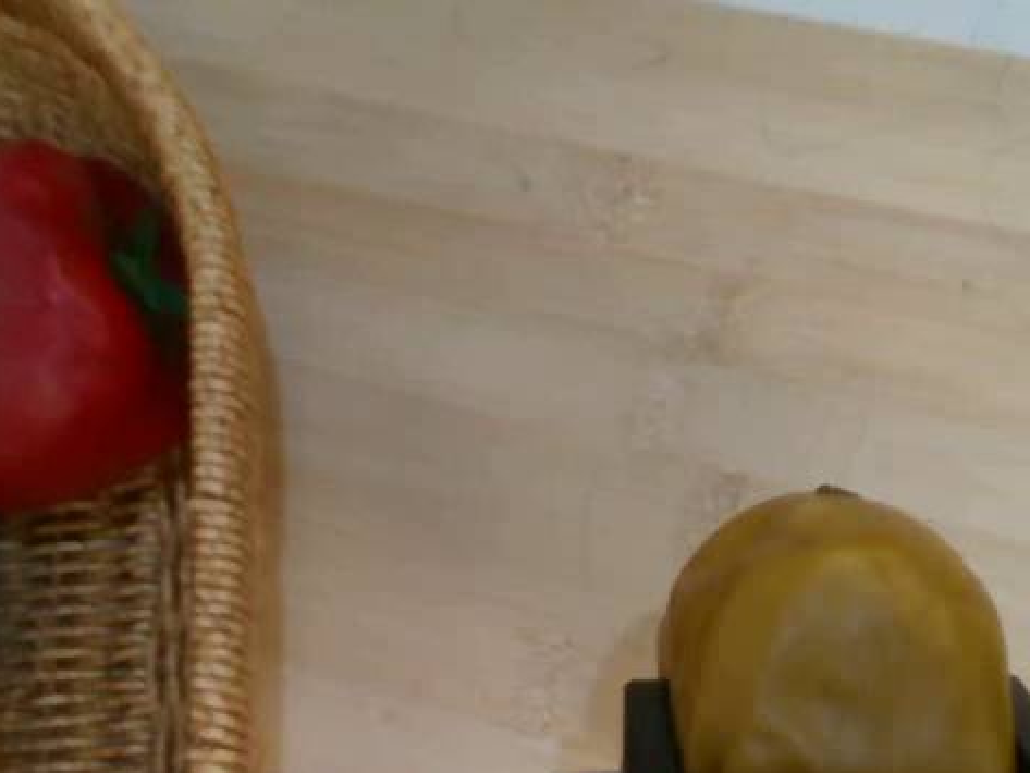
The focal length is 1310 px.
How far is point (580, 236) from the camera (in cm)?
32.1
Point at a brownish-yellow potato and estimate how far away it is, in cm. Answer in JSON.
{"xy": [832, 647], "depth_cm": 15.2}
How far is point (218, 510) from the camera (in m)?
0.239
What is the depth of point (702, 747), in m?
0.154
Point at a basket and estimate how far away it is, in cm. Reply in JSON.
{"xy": [103, 604], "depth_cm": 30.8}
